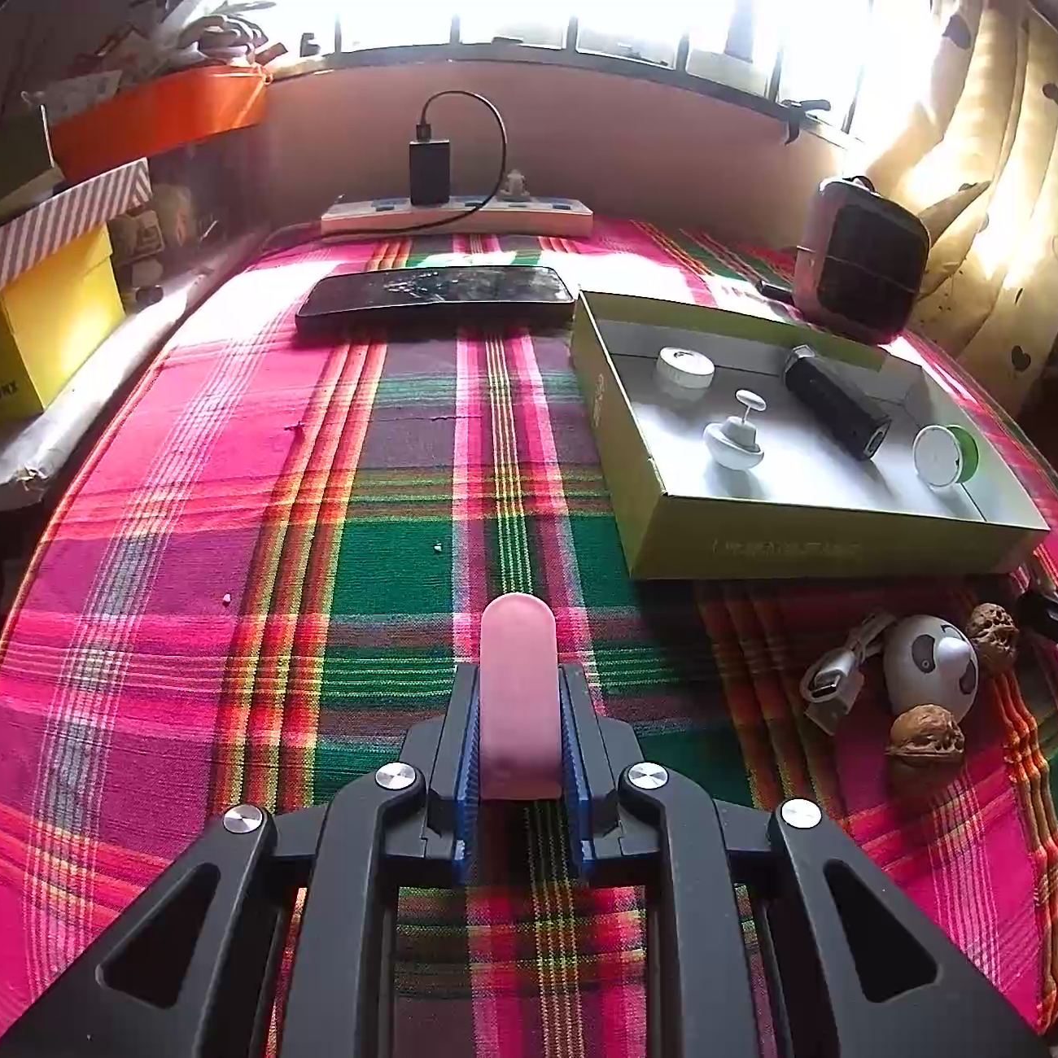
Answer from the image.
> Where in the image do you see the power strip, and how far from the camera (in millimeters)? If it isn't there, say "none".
column 456, row 213, 381 mm
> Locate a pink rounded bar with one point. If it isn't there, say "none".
column 517, row 643
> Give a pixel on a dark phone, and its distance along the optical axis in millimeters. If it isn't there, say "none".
column 435, row 295, 258 mm
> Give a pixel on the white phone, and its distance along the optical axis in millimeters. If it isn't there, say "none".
none
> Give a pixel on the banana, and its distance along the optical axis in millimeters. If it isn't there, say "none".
none
